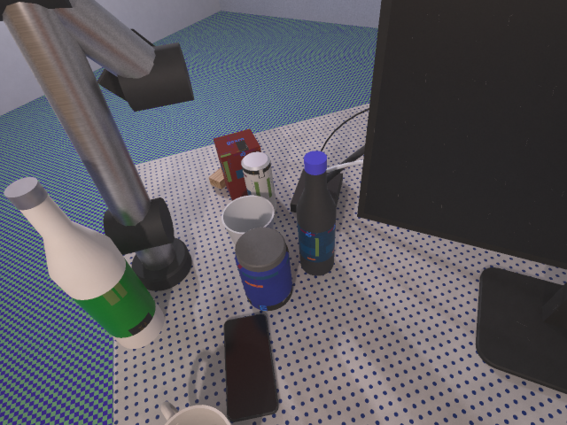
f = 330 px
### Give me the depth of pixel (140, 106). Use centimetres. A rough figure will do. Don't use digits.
forty-five centimetres

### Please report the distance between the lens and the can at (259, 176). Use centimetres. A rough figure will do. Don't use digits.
sixty centimetres

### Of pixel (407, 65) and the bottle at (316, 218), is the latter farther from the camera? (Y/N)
Y

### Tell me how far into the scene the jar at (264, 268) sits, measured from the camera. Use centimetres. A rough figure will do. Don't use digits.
forty-six centimetres

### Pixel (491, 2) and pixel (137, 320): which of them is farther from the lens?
pixel (137, 320)

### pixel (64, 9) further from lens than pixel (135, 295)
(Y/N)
N

